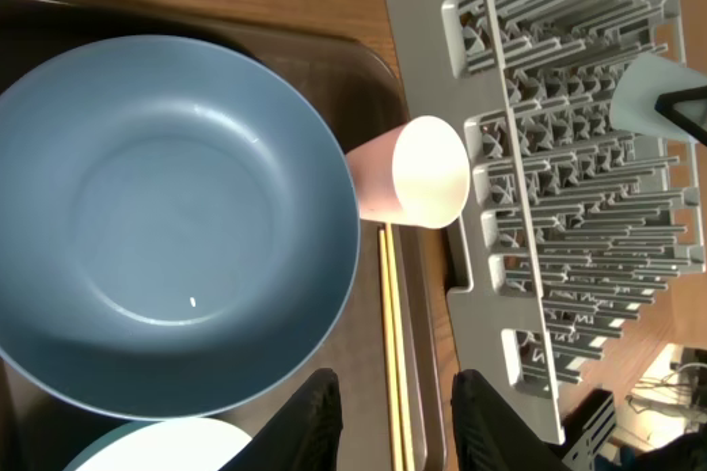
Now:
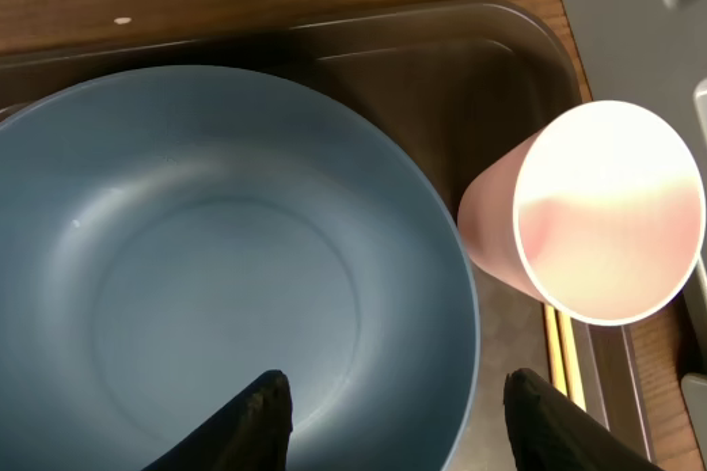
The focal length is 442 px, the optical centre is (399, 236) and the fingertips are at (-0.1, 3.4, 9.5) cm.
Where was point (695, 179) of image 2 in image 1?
[466, 166]
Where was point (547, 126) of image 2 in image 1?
[406, 125]
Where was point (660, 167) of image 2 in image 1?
[451, 157]
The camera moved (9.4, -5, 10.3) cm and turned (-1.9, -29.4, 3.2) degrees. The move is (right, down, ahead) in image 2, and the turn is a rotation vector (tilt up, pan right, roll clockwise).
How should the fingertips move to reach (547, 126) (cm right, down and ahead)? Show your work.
In image 1: (406, 125)
Lens distortion: small
Corrected for the turn = (406, 125) rotated by (1.9, 29.4, -3.2) degrees = (650, 83)
Shift in x = 650 − 547 = 103 px
Pixels from centre = 650 − 399 = 251 px
Depth = (focal length × move right − pixels from centre × move ahead) ÷ shift = (442 × 9.4 − 251 × 10.3) ÷ 103 = (4154.8 − 2585.3) ÷ 103 = 1569.5 ÷ 103 = 15.2 cm
Right of the camera = (x − centre x) × depth ÷ focal length = (547 − 399) × 15.2 ÷ 442 = 5.1 cm
Down from the camera = (y − centre y) × depth ÷ focal length = (126 − 236) × 15.2 ÷ 442 = -3.8 cm
From the fingertips = (right, down, depth) − fingertips = (5.1, -3.8, 15.2) − (-0.1, 3.4, 9.5) = (5.2, -7.2, 5.7) cm
If I closed now, would that point be between the fingertips? no
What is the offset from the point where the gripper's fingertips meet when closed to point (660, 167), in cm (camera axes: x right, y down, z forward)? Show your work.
In image 1: (451, 157)
Lens distortion: small
Corrected for the turn = (451, 157) rotated by (1.9, 29.4, -3.2) degrees = (716, 111)
Shift in x = 716 − 660 = 56 px
Pixels from centre = 716 − 399 = 317 px
Depth = (focal length × move right − pixels from centre × move ahead) ÷ shift = (442 × 9.4 − 317 × 10.3) ÷ 56 = (4154.8 − 3265.1) ÷ 56 = 889.7 ÷ 56 = 15.9 cm
Right of the camera = (x − centre x) × depth ÷ focal length = (660 − 399) × 15.9 ÷ 442 = 9.4 cm
Down from the camera = (y − centre y) × depth ÷ focal length = (167 − 236) × 15.9 ÷ 442 = -2.5 cm
From the fingertips = (right, down, depth) − fingertips = (9.4, -2.5, 15.9) − (-0.1, 3.4, 9.5) = (9.5, -5.9, 6.4) cm
If I closed now, would that point be between the fingertips? no
